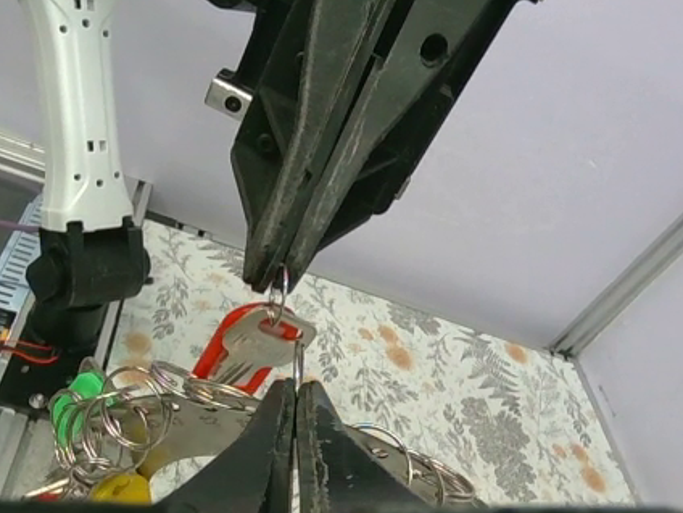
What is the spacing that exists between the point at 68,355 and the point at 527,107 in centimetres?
61.4

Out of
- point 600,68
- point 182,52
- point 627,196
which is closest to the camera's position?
point 182,52

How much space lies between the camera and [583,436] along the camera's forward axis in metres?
0.886

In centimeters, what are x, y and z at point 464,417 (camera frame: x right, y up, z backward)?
(15.6, -20.4, -79.5)

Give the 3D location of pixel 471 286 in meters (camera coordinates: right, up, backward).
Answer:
(0.201, -0.048, -0.997)

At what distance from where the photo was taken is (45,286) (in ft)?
1.694

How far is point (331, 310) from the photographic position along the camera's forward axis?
0.830 meters

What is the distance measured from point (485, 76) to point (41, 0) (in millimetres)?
514

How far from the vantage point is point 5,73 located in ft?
2.433

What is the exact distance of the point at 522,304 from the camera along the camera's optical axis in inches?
40.44

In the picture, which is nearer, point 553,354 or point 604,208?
point 604,208

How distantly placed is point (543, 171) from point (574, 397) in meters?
0.341

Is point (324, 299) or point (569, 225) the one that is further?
point (569, 225)

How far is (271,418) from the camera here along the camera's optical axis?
0.373 ft

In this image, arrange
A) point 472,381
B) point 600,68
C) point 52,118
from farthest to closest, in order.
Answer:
point 472,381
point 600,68
point 52,118

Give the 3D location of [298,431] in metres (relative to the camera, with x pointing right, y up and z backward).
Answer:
(-0.008, -0.031, -0.111)

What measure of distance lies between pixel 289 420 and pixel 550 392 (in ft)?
2.911

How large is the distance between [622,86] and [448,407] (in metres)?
0.450

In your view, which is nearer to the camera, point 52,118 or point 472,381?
point 52,118

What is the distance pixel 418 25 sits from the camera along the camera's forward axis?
0.180 meters

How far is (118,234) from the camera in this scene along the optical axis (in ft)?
1.716

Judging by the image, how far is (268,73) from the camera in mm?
209

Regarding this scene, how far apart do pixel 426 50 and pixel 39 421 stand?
1.587 ft
